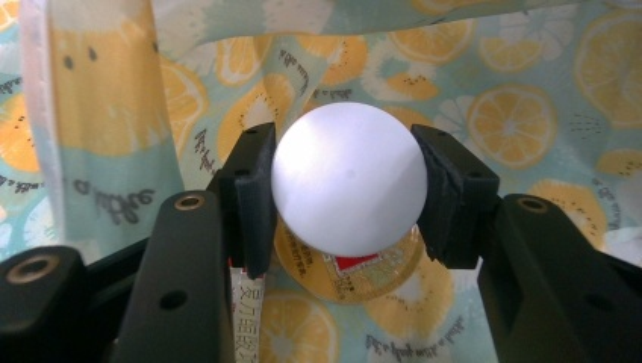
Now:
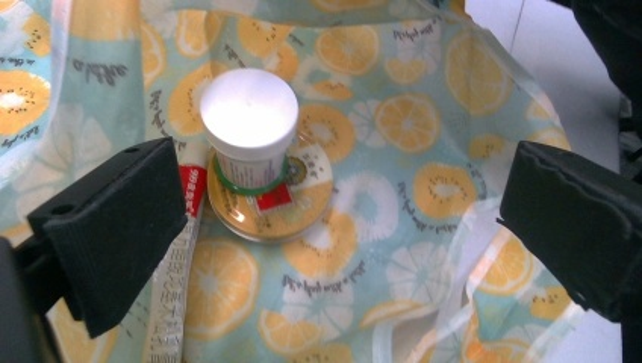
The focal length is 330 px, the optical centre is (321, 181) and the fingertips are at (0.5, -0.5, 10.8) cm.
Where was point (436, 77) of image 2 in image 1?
[559, 66]
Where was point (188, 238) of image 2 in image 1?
[256, 305]
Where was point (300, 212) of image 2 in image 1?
[389, 269]
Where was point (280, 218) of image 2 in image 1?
[366, 279]
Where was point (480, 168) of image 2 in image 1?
[613, 187]
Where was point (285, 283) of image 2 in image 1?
[369, 345]
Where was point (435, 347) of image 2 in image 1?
out of view
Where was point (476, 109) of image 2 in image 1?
[624, 120]
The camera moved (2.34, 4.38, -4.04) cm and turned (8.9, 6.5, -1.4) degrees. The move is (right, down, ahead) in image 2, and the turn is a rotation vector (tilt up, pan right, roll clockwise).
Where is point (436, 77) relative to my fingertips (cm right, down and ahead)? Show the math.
Match in image 1: (559, 66)
Lens distortion: small
Without the rotation = (559, 66) rotated by (-8.9, -6.5, 1.4) degrees = (501, 132)
Shift in x = 501 - 436 = 65 px
Pixels from centre = 501 - 321 = 180 px
Depth = (focal length × move right - pixels from centre × move ahead) / shift = (330 × 2.34 - 180 × (-4.04)) / 65 = (772.2 - (-727.2)) / 65 = 1499.4 / 65 = 23.1 cm
Right of the camera ≈ 8.2 cm
Down from the camera ≈ -7.3 cm
Offset = (right, down, depth) - fingertips = (8.2, -7.3, 23.1) - (0.5, -0.5, 10.8) = (7.7, -6.8, 12.3) cm
Between the fingers? no
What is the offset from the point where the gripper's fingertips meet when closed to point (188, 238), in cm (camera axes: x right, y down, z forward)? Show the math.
Match in image 1: (256, 305)
Lens distortion: small
Without the rotation = (256, 305) rotated by (-8.9, -6.5, 1.4) degrees = (205, 371)
Shift in y = 371 - 238 = 133 px
Pixels from centre = 371 - 181 = 190 px
Depth = (focal length × move down - pixels from centre × move ahead) / shift = (330 × 4.38 - 190 × (-4.04)) / 133 = (1445.4 - (-767.6)) / 133 = 2213 / 133 = 16.6 cm
Right of the camera = (x - centre x) × depth / focal length = (188 - 321) × 16.6 / 330 = -6.7 cm
Down from the camera = (y - centre y) × depth / focal length = (238 - 181) × 16.6 / 330 = 2.9 cm
Offset = (right, down, depth) - fingertips = (-6.7, 2.9, 16.6) - (0.5, -0.5, 10.8) = (-7.2, 3.4, 5.8) cm
Between the fingers? no
